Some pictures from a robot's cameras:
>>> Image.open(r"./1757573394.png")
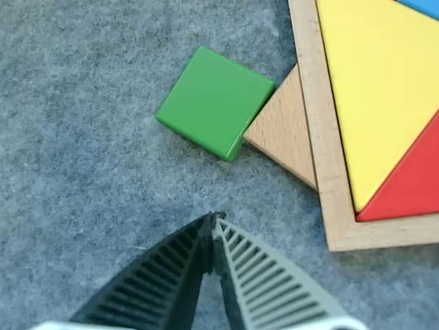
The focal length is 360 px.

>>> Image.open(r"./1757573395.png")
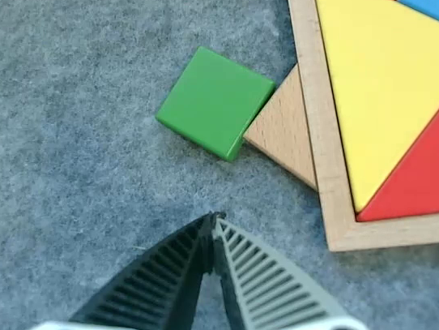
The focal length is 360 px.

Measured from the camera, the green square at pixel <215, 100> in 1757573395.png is fifteen centimetres away.
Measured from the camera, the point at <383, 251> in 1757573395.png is thirteen centimetres away.
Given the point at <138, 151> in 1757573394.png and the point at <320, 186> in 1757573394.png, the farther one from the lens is the point at <138, 151> in 1757573394.png.
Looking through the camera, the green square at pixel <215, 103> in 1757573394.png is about fifteen centimetres away.
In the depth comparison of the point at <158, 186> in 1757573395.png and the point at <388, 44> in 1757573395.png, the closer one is the point at <388, 44> in 1757573395.png.
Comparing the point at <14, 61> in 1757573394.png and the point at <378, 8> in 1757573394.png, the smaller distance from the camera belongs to the point at <378, 8> in 1757573394.png.
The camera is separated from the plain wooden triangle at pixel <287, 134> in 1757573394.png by fourteen centimetres.
